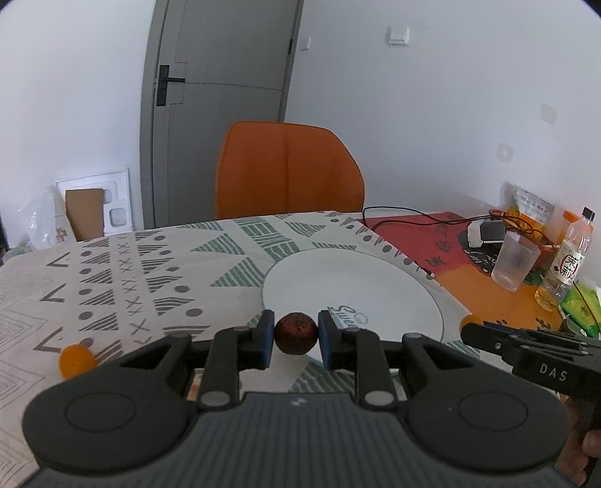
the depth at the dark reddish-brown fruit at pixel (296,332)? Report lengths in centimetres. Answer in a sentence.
The photo places the dark reddish-brown fruit at pixel (296,332) at a depth of 12.8 cm.
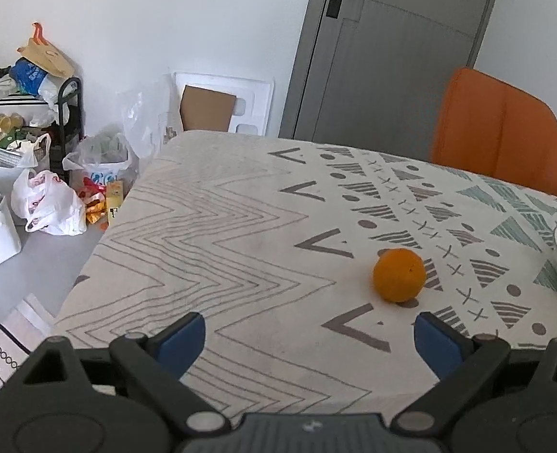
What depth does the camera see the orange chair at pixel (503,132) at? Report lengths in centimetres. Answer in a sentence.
The camera's distance to the orange chair at pixel (503,132) comes out to 74.9 cm.
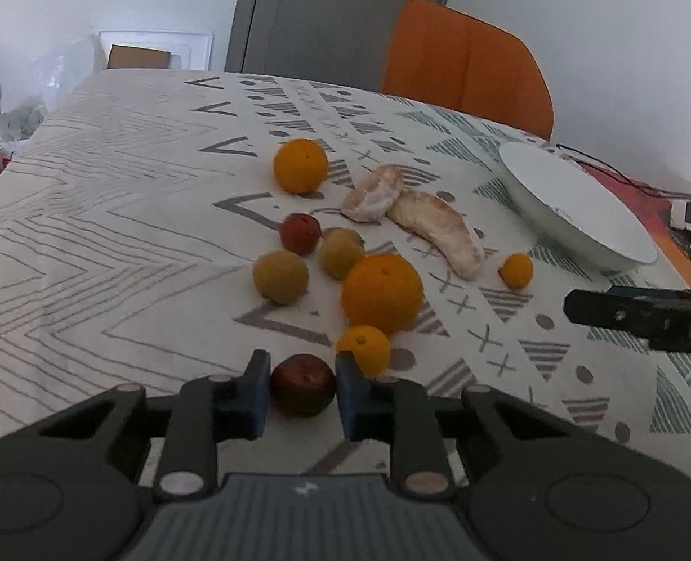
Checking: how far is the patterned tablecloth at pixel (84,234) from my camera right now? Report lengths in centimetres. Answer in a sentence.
The camera sees the patterned tablecloth at pixel (84,234) at a depth of 19.9 cm.
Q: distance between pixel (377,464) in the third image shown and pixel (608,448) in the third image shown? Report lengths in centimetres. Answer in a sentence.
Pixel (377,464) in the third image shown and pixel (608,448) in the third image shown sit about 11.2 cm from each other.
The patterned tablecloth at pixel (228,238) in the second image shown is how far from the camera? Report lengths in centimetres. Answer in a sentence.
The scene depth at the patterned tablecloth at pixel (228,238) in the second image shown is 27.6 cm.
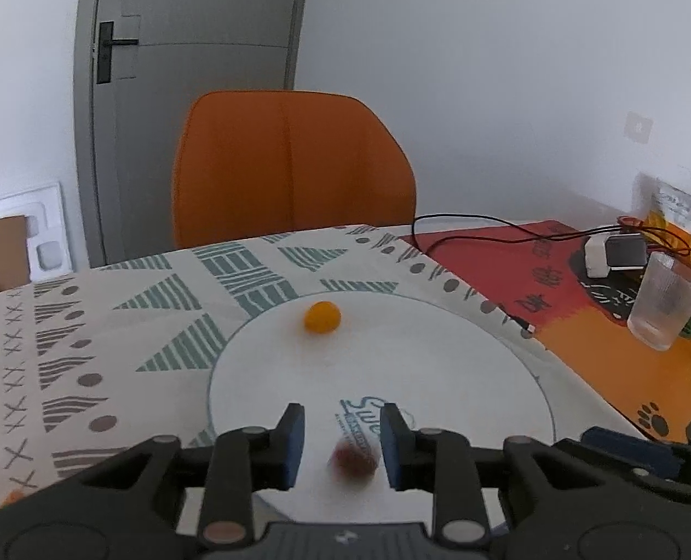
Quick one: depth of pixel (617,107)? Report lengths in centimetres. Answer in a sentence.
The camera sees pixel (617,107) at a depth of 62.1 cm.
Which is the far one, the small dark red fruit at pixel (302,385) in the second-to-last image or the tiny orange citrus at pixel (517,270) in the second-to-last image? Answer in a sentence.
Of the small dark red fruit at pixel (302,385) in the second-to-last image and the tiny orange citrus at pixel (517,270) in the second-to-last image, the one sitting further away is the tiny orange citrus.
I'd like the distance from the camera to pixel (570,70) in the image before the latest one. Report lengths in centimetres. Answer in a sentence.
Along the camera's viewing axis, pixel (570,70) in the image before the latest one is 104.2 cm out.
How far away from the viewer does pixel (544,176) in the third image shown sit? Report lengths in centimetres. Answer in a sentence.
Pixel (544,176) in the third image shown appears at a camera distance of 44.0 cm.
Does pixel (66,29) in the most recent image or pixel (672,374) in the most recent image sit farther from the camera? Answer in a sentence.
Measured from the camera, the farther of pixel (66,29) in the most recent image and pixel (672,374) in the most recent image is pixel (66,29) in the most recent image.
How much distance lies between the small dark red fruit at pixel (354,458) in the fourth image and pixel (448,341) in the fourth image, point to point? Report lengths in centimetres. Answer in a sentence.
The distance separating the small dark red fruit at pixel (354,458) in the fourth image and pixel (448,341) in the fourth image is roughly 12.0 cm.
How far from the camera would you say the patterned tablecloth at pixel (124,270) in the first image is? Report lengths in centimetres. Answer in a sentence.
Relative to the camera, the patterned tablecloth at pixel (124,270) in the first image sits at a depth of 32.3 cm.
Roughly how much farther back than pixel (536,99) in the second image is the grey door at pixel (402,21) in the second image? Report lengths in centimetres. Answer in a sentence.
The depth of the grey door at pixel (402,21) in the second image exceeds that of pixel (536,99) in the second image by 65.6 cm.
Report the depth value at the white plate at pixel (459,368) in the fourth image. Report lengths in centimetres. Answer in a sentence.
The z-distance from the camera to the white plate at pixel (459,368) in the fourth image is 28.2 cm.
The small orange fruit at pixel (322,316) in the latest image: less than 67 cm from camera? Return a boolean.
True
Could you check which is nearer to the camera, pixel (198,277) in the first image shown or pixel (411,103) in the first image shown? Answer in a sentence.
Of pixel (198,277) in the first image shown and pixel (411,103) in the first image shown, the shallower in depth is pixel (198,277) in the first image shown.
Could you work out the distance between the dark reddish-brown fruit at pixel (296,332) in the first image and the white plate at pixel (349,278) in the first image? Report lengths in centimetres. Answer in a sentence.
The dark reddish-brown fruit at pixel (296,332) in the first image and the white plate at pixel (349,278) in the first image are 24.9 cm apart.
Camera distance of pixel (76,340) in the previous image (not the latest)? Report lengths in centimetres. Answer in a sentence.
Measured from the camera, pixel (76,340) in the previous image (not the latest) is 15.4 cm away.
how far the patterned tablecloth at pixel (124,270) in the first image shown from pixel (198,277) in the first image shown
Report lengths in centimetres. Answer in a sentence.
From the patterned tablecloth at pixel (124,270) in the first image shown to pixel (198,277) in the first image shown it is 10.8 cm.
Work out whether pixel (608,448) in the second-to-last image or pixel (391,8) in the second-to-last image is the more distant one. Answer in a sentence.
Between pixel (391,8) in the second-to-last image and pixel (608,448) in the second-to-last image, the one that lies farther from the camera is pixel (391,8) in the second-to-last image.
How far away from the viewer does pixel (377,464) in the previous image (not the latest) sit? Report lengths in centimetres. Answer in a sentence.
Looking through the camera, pixel (377,464) in the previous image (not the latest) is about 16.1 cm away.
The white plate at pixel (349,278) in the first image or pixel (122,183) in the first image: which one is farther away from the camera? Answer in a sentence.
Of the white plate at pixel (349,278) in the first image and pixel (122,183) in the first image, the more remote from the camera is pixel (122,183) in the first image.
